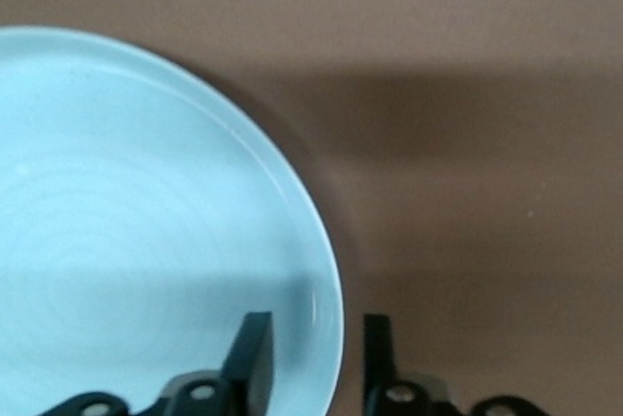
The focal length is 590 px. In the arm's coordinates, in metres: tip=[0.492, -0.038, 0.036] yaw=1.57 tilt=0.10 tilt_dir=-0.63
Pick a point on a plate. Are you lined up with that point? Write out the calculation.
Plate: at (83, 215)
Spot straight below the gripper: (329, 307)
Offset right in the image ≈ -0.082 m
Offset up in the image ≈ 0.028 m
Image right, in the arm's axes = (cos(yaw), sin(yaw)) = (cos(1.57), sin(1.57)) = (0.001, 1.000)
Image up, in the arm's axes = (-sin(yaw), cos(yaw)) = (-1.000, 0.001)
Move = offset right · image right + offset up · image up = -0.082 · (0.001, 1.000) + 0.028 · (-1.000, 0.001) = (-0.028, -0.082) m
Goal = tip + move = (0.492, -0.038) + (-0.028, -0.082) = (0.464, -0.120) m
Length of the move = √((-0.028)² + (-0.082)²) = 0.087 m
Lined up (within 0.02 m)? 0.087 ≥ 0.02, so no
